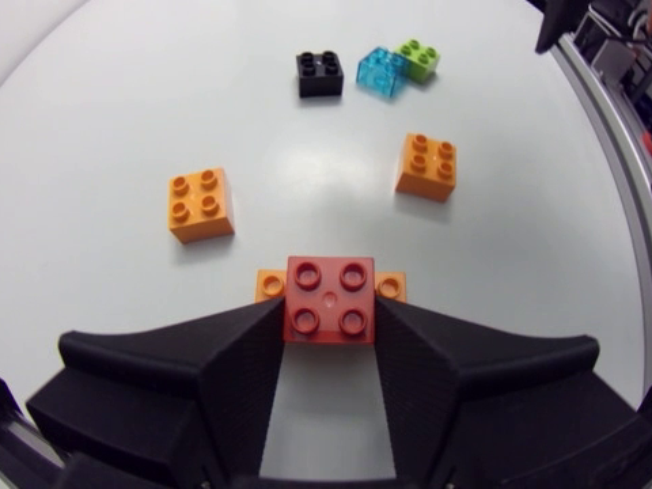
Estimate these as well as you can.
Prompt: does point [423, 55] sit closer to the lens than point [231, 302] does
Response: no

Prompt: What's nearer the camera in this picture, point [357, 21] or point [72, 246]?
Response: Point [72, 246], by the look of it.

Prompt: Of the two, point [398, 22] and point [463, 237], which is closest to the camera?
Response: Pretty sure it's point [463, 237].

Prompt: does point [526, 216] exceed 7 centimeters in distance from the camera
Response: yes

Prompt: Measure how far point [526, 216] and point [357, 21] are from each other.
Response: About 25.1 centimeters apart.

